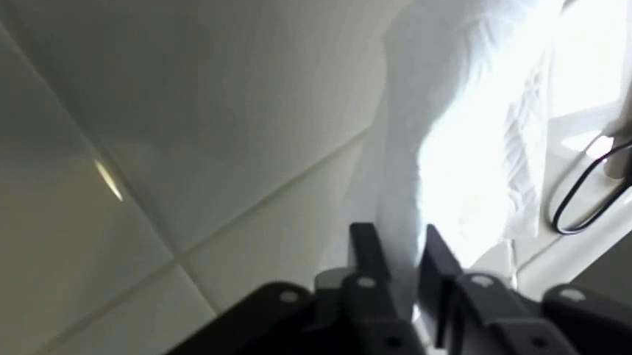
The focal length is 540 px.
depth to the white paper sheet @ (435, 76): 14.4 cm
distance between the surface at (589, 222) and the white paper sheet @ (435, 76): 26.4 cm
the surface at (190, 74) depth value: 16.4 cm
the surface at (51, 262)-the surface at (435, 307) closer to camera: the surface at (435, 307)
